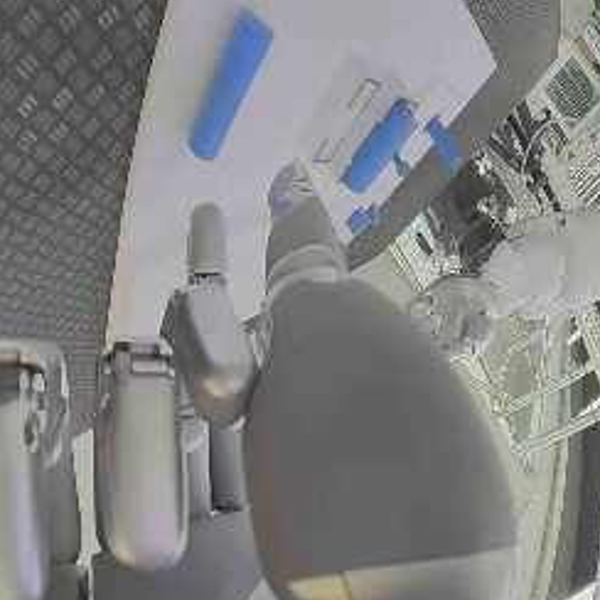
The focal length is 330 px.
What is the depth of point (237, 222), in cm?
22.6
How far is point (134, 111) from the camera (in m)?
0.116
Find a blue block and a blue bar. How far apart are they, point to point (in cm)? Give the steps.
Blue block: at (379, 141), depth ≈ 20.2 cm
Blue bar: at (232, 82), depth ≈ 11.0 cm
Gap across the image ≈ 9.3 cm
Depth gap = 20.2 − 11.0 = 9.2 cm
Distance = √(gap across the image² + depth gap²) = √(9.3² + 9.2²) = 13.1 cm
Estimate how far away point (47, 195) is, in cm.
11.7
